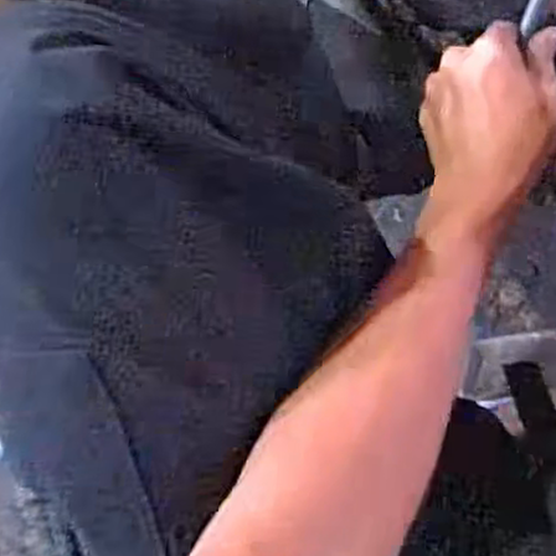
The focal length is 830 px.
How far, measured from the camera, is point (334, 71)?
72.8 centimetres

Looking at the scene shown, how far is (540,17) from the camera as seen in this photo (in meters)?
0.51

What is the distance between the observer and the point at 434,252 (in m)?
0.43

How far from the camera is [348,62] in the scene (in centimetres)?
72.6

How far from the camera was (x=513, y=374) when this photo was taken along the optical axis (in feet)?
1.81

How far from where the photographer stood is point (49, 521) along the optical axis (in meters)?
0.67
